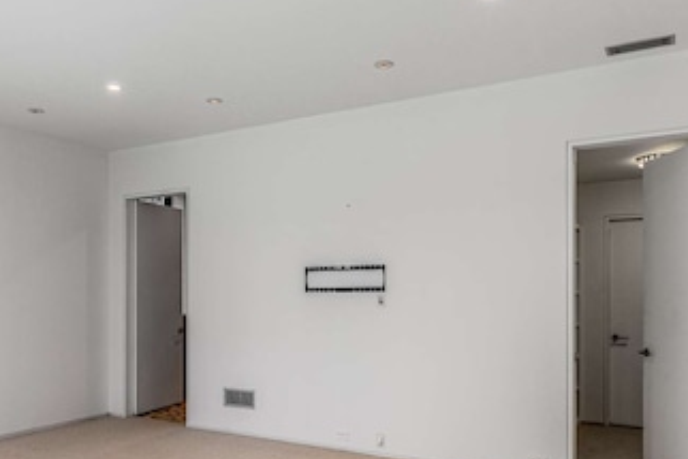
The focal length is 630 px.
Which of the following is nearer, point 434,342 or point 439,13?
point 439,13

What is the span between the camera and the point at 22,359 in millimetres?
5734

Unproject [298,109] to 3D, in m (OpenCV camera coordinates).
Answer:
(-0.42, -1.01, 5.54)

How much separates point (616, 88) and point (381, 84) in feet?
5.26

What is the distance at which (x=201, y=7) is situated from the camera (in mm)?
3529

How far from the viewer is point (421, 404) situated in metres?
5.00

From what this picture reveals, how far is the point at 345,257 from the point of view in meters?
5.47

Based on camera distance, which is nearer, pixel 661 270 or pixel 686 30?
pixel 686 30

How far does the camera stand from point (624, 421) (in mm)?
6607

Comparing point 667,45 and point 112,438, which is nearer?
point 667,45

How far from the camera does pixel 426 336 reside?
5.04 m

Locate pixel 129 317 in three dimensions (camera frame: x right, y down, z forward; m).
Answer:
(-2.37, 0.97, 6.70)

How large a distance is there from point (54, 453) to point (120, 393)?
1.62 meters

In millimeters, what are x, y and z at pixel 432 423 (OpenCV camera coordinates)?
(688, 1547, 4938)

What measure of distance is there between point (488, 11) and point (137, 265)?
4628 mm

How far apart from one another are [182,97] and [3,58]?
4.41ft

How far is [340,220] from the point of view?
5.54 meters

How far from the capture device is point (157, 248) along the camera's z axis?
715 cm

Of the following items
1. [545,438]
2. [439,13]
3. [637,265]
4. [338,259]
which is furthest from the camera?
[637,265]

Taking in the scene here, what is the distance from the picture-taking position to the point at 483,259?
193 inches

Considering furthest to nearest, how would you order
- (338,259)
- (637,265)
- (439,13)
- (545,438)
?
(637,265) > (338,259) > (545,438) > (439,13)

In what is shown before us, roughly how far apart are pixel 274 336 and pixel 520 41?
3168 mm

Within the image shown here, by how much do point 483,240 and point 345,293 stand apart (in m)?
1.25
